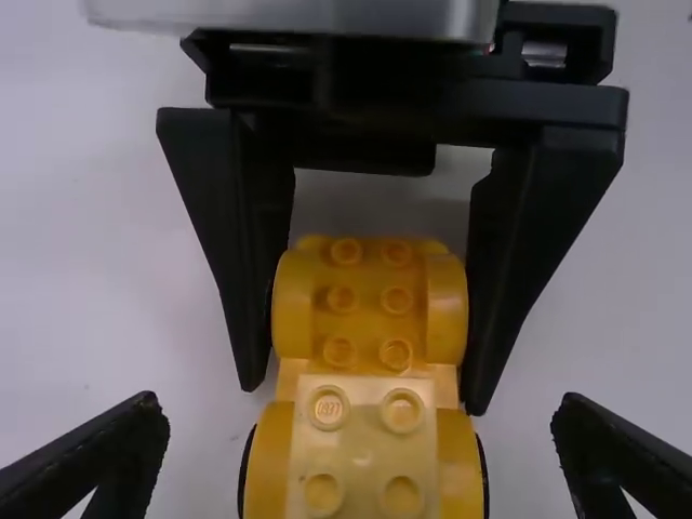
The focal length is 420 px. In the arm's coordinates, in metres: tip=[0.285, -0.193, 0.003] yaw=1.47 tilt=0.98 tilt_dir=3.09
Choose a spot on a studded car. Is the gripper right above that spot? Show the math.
Studded car: at (366, 412)
Where the gripper would land: (357, 416)
Error right in the image ≈ 0.002 m
Error up in the image ≈ 0.000 m
Image right, in the arm's axes = (cos(yaw), sin(yaw)) = (cos(1.47), sin(1.47)) = (0.101, 0.995)
Image up, in the arm's axes = (-sin(yaw), cos(yaw)) = (-0.995, 0.101)
Move = error right · image right + error up · image up = 0.002 · (0.101, 0.995) + 0.000 · (-0.995, 0.101) = (0.000, 0.002) m
Target = tip + move = (0.285, -0.193) + (0.000, 0.002) = (0.285, -0.191) m
Length of the move = √(0.000² + 0.002²) = 0.002 m
Lined up (within 0.02 m)? 0.002 < 0.02, so yes
